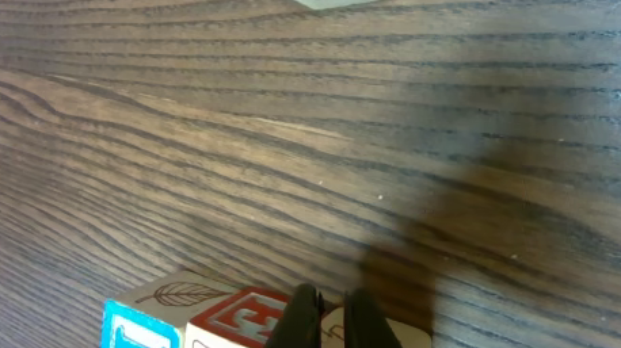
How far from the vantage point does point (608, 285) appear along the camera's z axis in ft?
0.322

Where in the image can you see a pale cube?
[406, 341]

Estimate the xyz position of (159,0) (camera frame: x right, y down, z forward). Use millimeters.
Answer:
(-53, -61, 156)

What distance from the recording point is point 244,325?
0.121 m

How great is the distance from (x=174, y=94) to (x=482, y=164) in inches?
4.15

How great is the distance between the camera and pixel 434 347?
0.391ft

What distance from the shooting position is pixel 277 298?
13.9cm

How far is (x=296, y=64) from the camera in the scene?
13.2 centimetres

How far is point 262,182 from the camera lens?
5.56 inches

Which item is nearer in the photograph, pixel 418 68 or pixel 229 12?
pixel 418 68

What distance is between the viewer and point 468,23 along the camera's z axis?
108 mm

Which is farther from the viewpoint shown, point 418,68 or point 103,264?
point 103,264

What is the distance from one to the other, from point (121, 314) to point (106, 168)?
0.216ft

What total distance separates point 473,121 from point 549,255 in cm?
3.7

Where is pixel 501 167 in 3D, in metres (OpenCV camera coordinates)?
(0.048, -0.002, 0.107)

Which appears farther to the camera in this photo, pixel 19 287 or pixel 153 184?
pixel 19 287

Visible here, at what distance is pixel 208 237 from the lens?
0.153 m

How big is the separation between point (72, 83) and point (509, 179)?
16.7 centimetres
